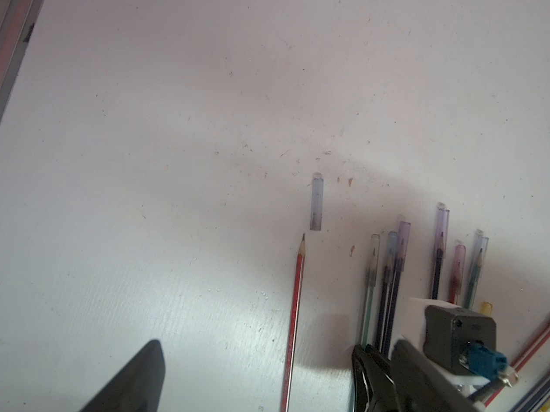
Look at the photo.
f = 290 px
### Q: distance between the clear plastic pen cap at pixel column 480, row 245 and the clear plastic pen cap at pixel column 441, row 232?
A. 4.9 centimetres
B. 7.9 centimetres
A.

